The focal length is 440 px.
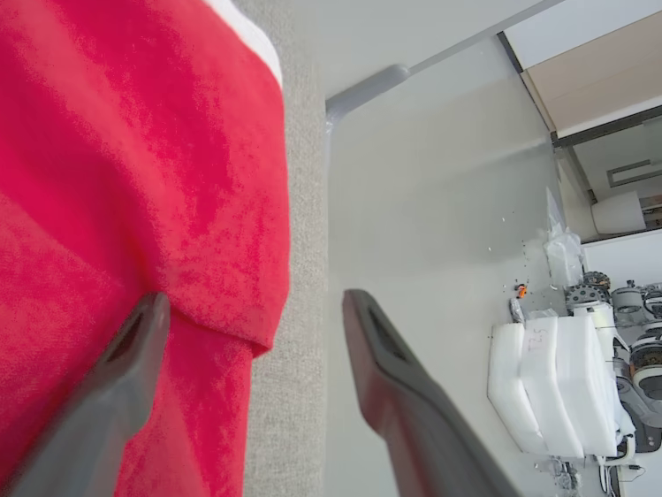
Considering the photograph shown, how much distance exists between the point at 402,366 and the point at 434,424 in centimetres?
1.4

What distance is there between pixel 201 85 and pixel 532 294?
7.875 feet

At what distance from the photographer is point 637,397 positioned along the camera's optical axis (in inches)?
92.03

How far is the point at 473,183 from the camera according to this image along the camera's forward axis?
6.379 feet

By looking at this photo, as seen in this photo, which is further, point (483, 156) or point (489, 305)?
point (483, 156)

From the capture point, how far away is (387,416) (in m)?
0.08

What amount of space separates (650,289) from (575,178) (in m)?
1.54

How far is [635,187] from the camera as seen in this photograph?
14.910 ft

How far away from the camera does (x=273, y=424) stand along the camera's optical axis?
170 millimetres

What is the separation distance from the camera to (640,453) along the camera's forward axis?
3072mm

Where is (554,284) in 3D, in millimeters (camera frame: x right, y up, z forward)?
(1224, -206, 2723)

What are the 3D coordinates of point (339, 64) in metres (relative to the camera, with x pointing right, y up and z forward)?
(0.012, 0.311, 0.768)

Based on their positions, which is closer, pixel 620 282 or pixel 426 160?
pixel 426 160

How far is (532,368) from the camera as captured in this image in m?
1.51

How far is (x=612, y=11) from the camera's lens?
2.96 metres

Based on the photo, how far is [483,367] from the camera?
158.2cm

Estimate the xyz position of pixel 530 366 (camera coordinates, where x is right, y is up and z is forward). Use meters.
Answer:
(0.619, -0.376, 1.513)

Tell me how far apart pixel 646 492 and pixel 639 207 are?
98.29 inches

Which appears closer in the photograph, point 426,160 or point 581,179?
point 426,160

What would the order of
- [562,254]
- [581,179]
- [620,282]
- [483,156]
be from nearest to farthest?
[483,156], [562,254], [620,282], [581,179]

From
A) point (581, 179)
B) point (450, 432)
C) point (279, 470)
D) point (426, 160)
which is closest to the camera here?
point (450, 432)

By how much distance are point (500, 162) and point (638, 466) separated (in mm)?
2205

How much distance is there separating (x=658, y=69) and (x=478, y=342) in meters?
2.83
